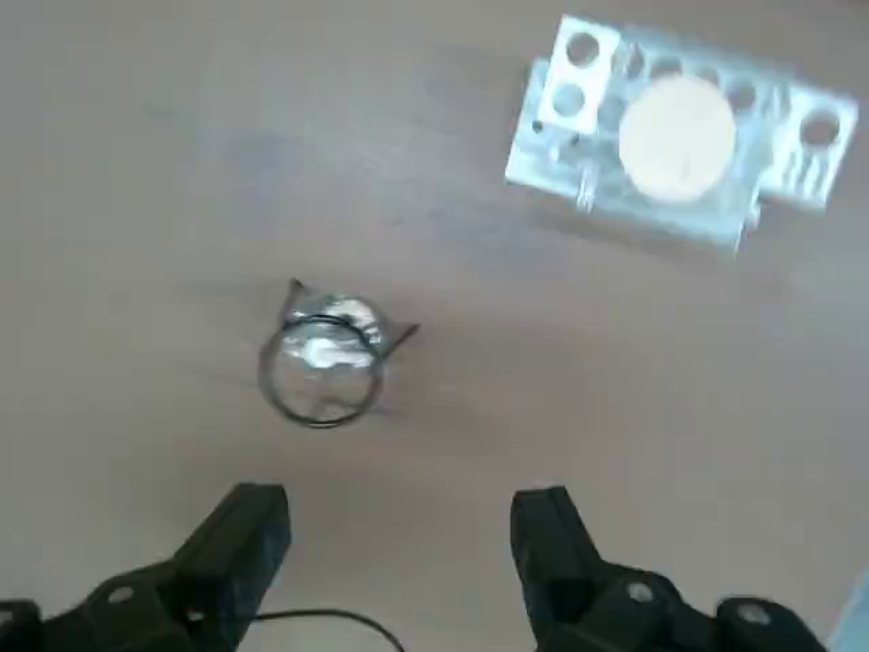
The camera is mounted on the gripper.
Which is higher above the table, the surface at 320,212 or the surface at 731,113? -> the surface at 731,113
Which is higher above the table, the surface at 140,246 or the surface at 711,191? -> the surface at 711,191
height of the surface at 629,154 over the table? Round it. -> 10 cm
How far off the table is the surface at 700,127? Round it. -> 10 cm
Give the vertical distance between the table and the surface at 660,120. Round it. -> 10 cm
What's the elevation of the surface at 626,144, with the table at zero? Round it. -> 10 cm
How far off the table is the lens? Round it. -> 48 cm
